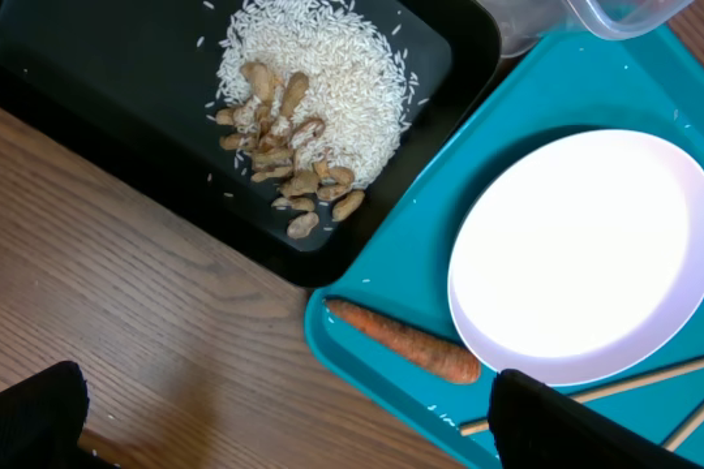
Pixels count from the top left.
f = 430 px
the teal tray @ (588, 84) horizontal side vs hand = Right.
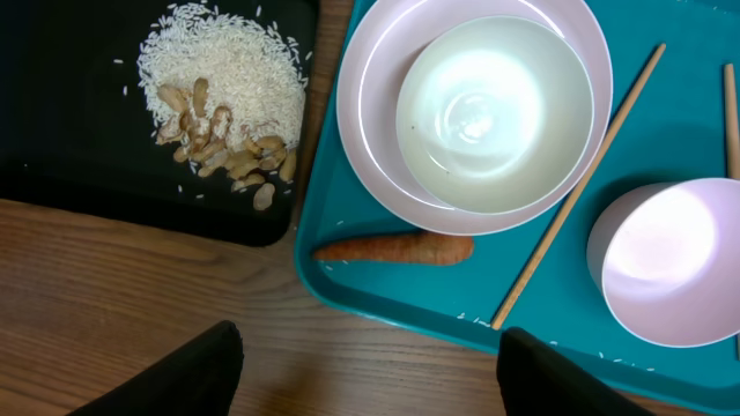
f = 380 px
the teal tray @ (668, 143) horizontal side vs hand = Right.
